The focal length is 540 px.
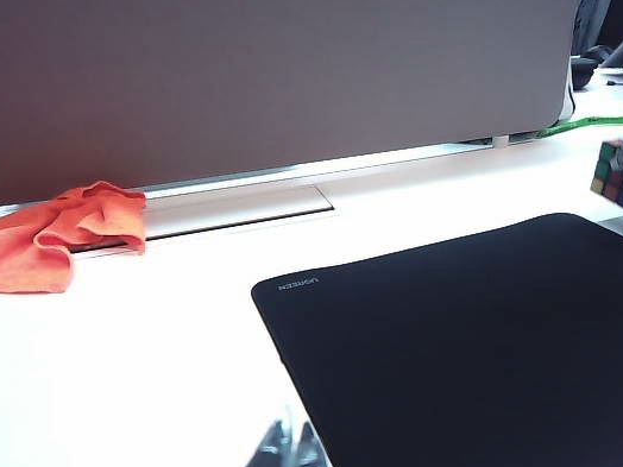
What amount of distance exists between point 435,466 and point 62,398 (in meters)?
0.247

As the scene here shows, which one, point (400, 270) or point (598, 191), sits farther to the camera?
point (598, 191)

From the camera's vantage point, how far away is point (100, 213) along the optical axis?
606 millimetres

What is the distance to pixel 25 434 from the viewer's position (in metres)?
0.347

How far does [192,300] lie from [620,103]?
0.963 meters

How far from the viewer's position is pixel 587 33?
2.245 m

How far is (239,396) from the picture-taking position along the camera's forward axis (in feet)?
1.184

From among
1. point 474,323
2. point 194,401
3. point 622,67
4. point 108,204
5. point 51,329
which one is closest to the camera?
point 194,401

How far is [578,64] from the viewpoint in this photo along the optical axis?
1142mm

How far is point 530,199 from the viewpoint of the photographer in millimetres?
631

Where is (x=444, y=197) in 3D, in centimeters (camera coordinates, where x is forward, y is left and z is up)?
(65.3, -16.3, 4.4)

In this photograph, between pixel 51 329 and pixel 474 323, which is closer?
pixel 474 323

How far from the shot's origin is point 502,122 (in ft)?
2.650

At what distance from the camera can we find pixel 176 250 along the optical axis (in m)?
0.571

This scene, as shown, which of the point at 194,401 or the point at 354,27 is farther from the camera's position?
the point at 354,27

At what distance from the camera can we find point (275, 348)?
40.4 cm

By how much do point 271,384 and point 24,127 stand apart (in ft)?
1.530

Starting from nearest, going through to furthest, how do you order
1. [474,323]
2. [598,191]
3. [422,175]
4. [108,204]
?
[474,323] → [598,191] → [108,204] → [422,175]

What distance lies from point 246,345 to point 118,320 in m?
0.121

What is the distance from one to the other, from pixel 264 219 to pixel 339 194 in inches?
4.38

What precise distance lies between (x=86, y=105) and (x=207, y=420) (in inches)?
17.80

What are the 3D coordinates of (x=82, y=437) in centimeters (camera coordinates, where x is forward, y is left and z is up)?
(33.9, 13.8, -12.4)

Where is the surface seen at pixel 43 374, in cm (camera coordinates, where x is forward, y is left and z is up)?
(40.0, 19.0, -10.1)
